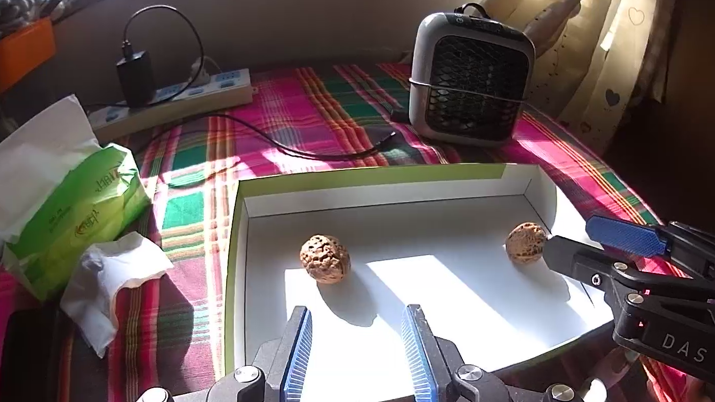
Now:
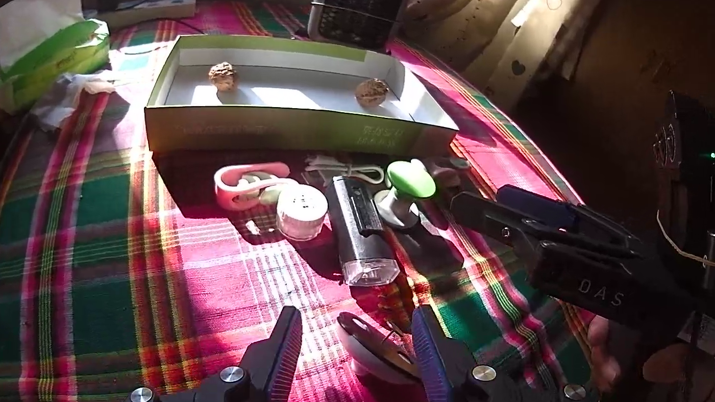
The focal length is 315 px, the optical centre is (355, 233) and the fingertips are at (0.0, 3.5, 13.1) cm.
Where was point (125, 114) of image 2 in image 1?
[191, 330]
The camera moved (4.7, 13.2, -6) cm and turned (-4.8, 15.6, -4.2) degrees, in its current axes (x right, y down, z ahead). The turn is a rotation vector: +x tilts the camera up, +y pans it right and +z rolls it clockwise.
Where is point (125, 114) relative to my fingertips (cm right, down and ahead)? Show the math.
Match in image 1: (191, 330)
Lens distortion: too large to triangulate
Depth ≈ 19.0 cm
Right of the camera ≈ -18.5 cm
Down from the camera ≈ -9.6 cm
Offset = (right, down, depth) − fingertips = (-18.5, -9.6, 19.0) − (0.0, 3.5, 13.1) = (-18.5, -13.1, 5.9) cm
If I closed now, would that point be between the fingertips? no
